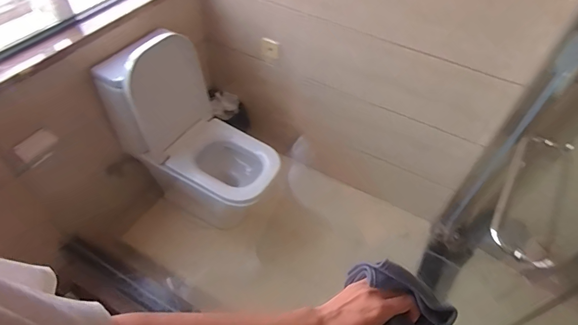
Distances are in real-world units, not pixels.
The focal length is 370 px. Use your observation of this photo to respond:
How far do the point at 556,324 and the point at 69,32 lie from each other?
7.021 ft

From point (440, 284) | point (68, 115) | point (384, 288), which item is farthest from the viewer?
point (440, 284)

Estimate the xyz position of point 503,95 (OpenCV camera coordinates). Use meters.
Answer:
(0.726, -0.226, 1.253)

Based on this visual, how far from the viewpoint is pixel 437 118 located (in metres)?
1.496

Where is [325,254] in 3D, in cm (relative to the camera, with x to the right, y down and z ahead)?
(16.4, 41.9, 168.4)

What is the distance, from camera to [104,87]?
123.1cm

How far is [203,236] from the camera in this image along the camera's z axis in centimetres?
172.5

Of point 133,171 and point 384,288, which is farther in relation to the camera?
point 133,171

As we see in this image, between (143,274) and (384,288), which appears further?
(143,274)

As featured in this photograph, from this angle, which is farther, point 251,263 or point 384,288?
point 251,263

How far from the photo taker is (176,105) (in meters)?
1.453

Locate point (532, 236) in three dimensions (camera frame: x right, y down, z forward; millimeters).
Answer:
(837, 257, 1276)

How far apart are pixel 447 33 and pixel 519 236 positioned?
0.766m

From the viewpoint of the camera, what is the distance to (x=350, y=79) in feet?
5.234

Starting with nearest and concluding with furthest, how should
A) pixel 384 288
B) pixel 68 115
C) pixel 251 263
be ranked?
1. pixel 384 288
2. pixel 68 115
3. pixel 251 263

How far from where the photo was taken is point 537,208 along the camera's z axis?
1.263 m

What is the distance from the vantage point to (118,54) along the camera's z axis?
4.124ft

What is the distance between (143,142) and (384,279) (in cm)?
124.3

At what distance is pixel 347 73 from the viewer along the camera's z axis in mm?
1583

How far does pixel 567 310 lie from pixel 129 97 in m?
1.872

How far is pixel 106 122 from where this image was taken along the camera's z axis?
133.7 cm

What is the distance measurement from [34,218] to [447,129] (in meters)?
1.644

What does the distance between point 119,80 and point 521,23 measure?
1.282 meters
